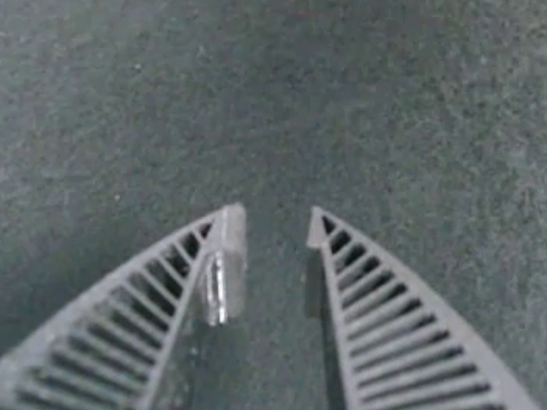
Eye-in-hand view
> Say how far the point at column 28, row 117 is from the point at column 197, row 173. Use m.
0.056 m
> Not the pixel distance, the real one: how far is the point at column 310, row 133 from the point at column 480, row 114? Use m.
0.046 m
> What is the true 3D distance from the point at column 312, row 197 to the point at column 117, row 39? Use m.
0.082 m
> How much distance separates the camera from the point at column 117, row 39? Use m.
0.216 m
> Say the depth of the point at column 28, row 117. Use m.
0.208 m
